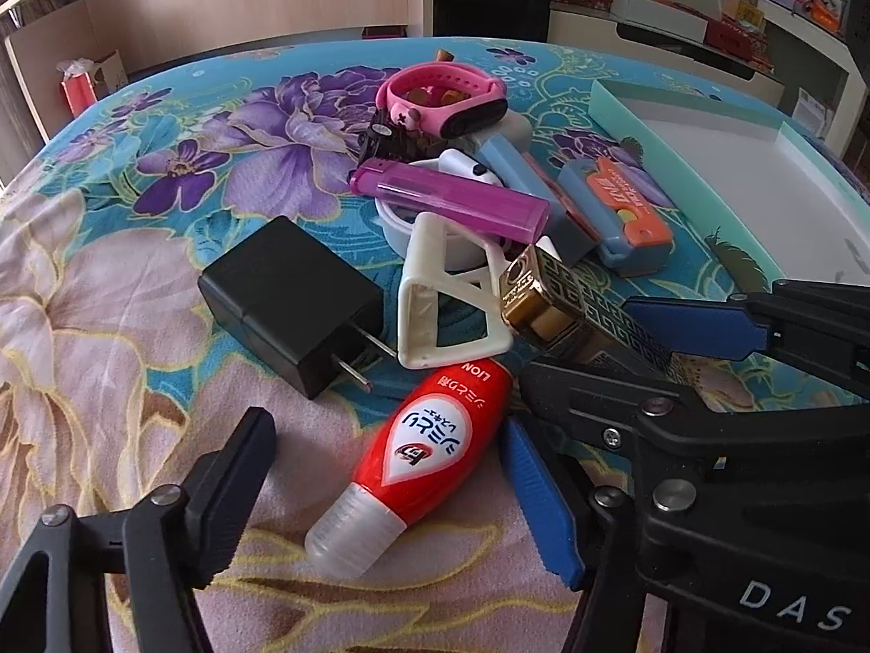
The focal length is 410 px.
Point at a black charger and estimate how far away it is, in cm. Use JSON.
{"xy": [290, 302], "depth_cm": 12.3}
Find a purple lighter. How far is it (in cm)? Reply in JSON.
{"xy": [450, 195], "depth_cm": 14.6}
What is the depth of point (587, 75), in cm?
31.0
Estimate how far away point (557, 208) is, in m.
0.140
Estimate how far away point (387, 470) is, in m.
0.099
